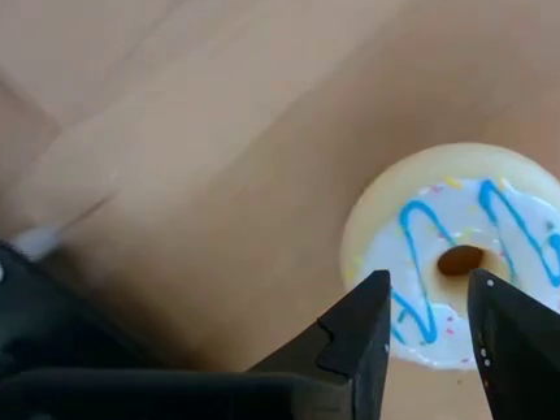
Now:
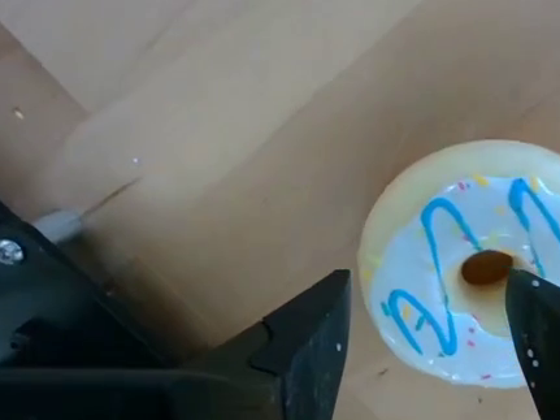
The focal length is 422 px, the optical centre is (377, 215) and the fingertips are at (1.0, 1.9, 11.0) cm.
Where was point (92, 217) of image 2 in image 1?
[71, 232]
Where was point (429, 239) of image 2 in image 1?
[407, 238]
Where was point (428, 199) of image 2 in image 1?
[405, 202]
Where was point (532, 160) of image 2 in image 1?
[498, 162]
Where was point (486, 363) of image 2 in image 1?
[464, 348]
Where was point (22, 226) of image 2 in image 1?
out of view
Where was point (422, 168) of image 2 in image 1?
[399, 172]
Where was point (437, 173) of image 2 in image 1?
[412, 177]
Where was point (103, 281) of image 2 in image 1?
[84, 294]
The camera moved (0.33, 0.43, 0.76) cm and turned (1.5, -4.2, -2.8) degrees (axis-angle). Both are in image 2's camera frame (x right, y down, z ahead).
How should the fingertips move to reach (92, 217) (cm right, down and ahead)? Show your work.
Same point in image 1: (71, 232)
Lens distortion: small
Corrected for the turn = (71, 232) rotated by (-1.5, 4.2, 2.8) degrees = (115, 228)
Shift in x = 115 - 92 = 23 px
Pixels from centre = 115 - 377 = -262 px
Depth = (focal length · move right - pixels from centre · move ahead) / shift = (422 · 0.33 - (-262) · 0.76) / 23 = (139.26 - (-199.12)) / 23 = 338.38 / 23 = 14.7 cm
Right of the camera = (x - centre x) · depth / focal length = (92 - 377) · 14.7 / 422 = -9.9 cm
Down from the camera = (y - centre y) · depth / focal length = (217 - 215) · 14.7 / 422 = 0.1 cm
Offset = (right, down, depth) - fingertips = (-9.9, 0.1, 14.7) - (1.0, 1.9, 11.0) = (-10.9, -1.8, 3.7) cm
Between the fingers? no
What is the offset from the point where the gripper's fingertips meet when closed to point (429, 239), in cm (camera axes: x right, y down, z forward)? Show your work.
Same point in image 1: (407, 238)
Lens distortion: small
Corrected for the turn = (407, 238) rotated by (-1.5, 4.2, 2.8) degrees = (437, 252)
Shift in y = 252 - 239 = 13 px
Pixels from centre = 252 - 215 = 37 px
Depth = (focal length · move down - pixels from centre · move ahead) / shift = (422 · 0.43 - 37 · 0.76) / 13 = (181.46 - 28.12) / 13 = 153.34 / 13 = 11.8 cm
Right of the camera = (x - centre x) · depth / focal length = (429 - 377) · 11.8 / 422 = 1.5 cm
Down from the camera = (y - centre y) · depth / focal length = (239 - 215) · 11.8 / 422 = 0.7 cm
Offset = (right, down, depth) - fingertips = (1.5, 0.7, 11.8) - (1.0, 1.9, 11.0) = (0.5, -1.2, 0.8) cm
Between the fingers? maybe
